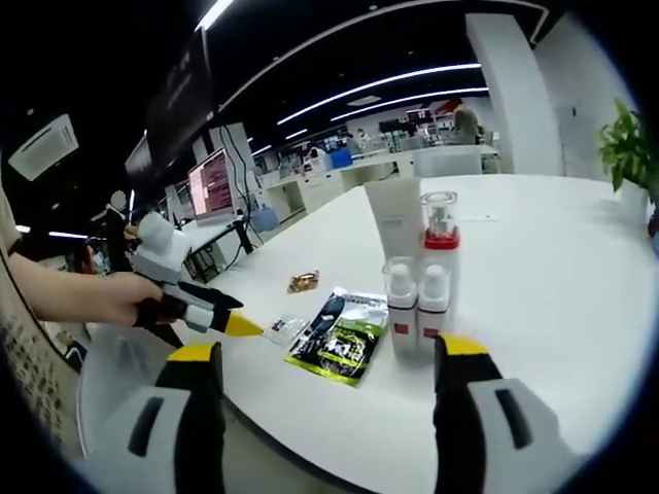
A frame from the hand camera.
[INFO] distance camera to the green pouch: 28 cm
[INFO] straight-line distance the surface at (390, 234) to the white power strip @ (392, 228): can't see any white power strip
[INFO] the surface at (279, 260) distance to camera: 58 cm
